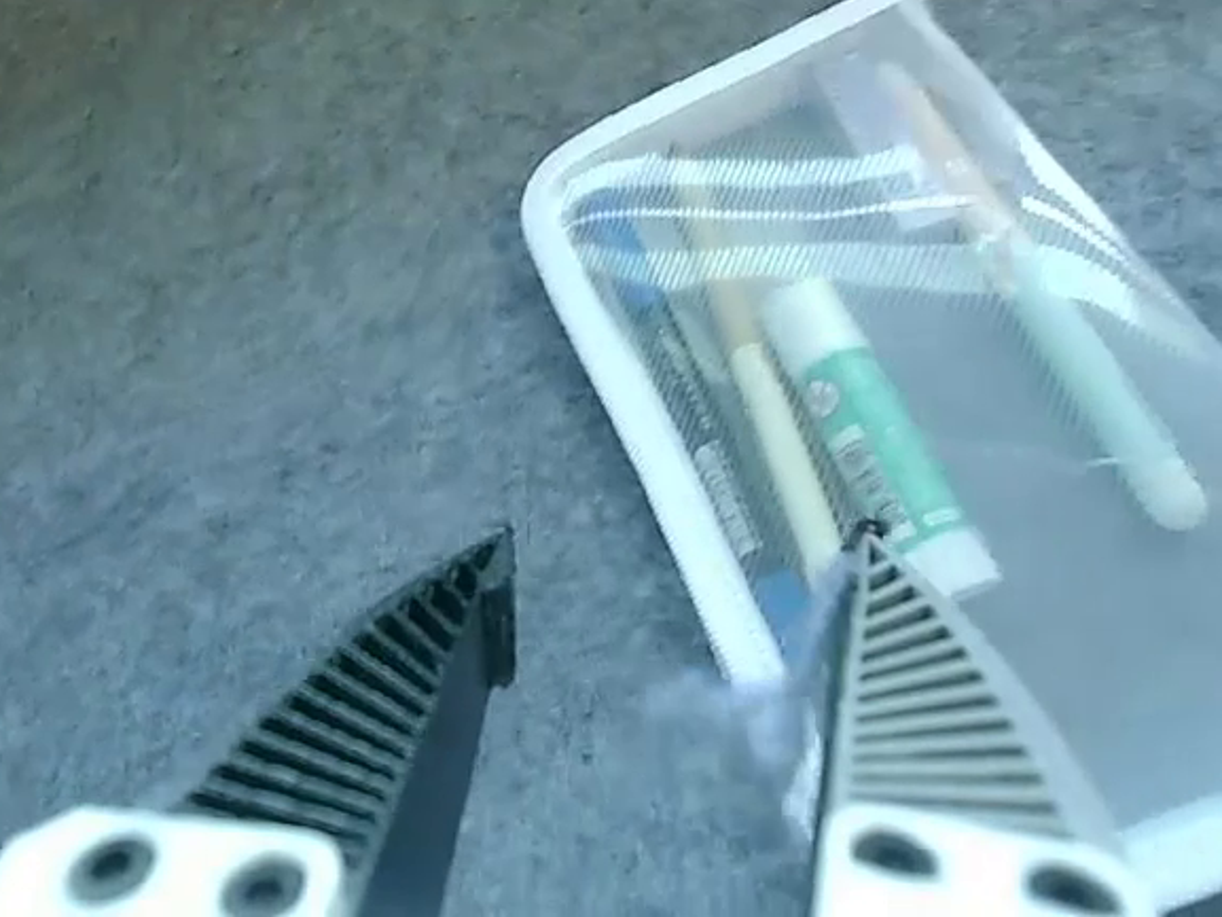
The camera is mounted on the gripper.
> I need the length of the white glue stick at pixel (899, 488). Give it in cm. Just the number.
8.5
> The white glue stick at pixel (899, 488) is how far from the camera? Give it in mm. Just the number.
212
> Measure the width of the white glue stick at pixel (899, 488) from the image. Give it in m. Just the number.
0.020
